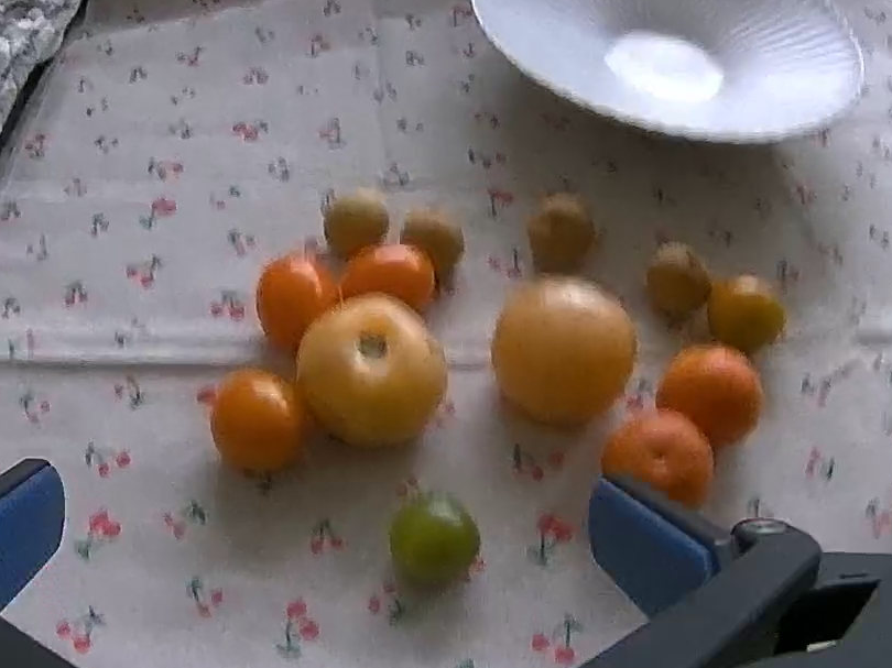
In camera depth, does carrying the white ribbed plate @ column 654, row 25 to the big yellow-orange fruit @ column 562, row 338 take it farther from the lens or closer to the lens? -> closer
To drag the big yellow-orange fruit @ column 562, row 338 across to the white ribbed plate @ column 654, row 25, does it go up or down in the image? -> up
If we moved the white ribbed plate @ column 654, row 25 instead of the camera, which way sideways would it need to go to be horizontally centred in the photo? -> left
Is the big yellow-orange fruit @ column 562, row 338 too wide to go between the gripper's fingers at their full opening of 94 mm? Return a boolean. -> false
